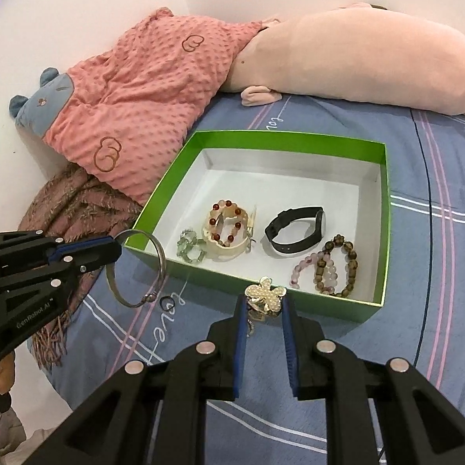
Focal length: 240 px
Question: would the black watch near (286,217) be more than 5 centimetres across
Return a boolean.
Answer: true

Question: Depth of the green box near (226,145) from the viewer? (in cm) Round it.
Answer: 34 centimetres

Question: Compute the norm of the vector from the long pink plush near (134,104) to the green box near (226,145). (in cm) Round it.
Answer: 22 centimetres

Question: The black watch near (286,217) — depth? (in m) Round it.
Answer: 0.29 metres

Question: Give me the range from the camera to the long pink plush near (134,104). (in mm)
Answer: 347 millimetres

